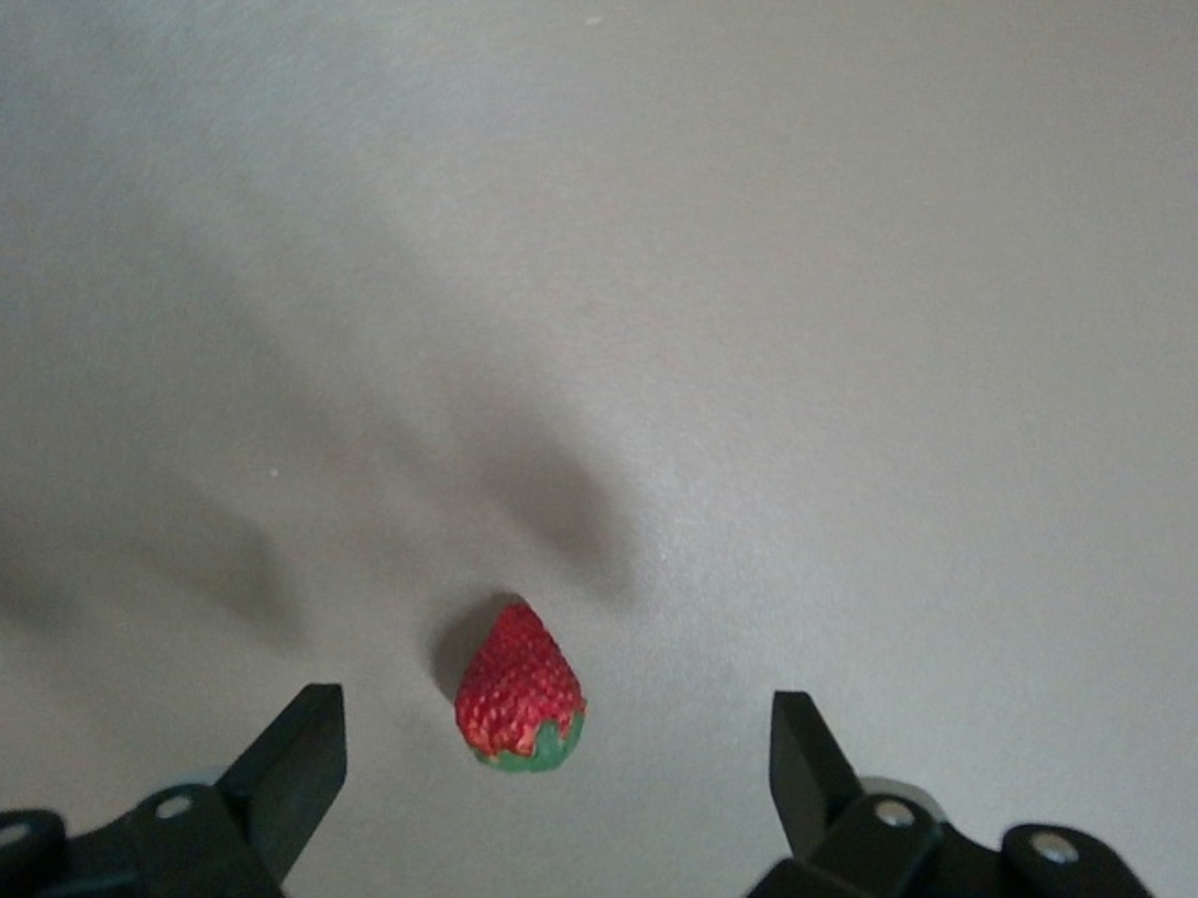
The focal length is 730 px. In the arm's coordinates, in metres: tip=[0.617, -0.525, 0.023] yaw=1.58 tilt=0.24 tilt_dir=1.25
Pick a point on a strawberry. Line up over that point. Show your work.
Strawberry: at (521, 706)
Going straight down, the gripper lands at: (559, 731)
Error right in the image ≈ -0.009 m
Error up in the image ≈ 0.007 m
Image right, in the arm's axes = (cos(yaw), sin(yaw)) = (cos(1.58), sin(1.58)) = (-0.009, 1.000)
Image up, in the arm's axes = (-sin(yaw), cos(yaw)) = (-1.000, -0.009)
Move = error right × image right + error up × image up = -0.009 × (-0.009, 1.000) + 0.007 × (-1.000, -0.009) = (-0.007, -0.009) m
Target = tip + move = (0.617, -0.525) + (-0.007, -0.009) = (0.610, -0.534) m
Length of the move = √((-0.007)² + (-0.009)²) = 0.011 m
Lined up to begin with (within 0.02 m)? 0.011 < 0.02, so yes
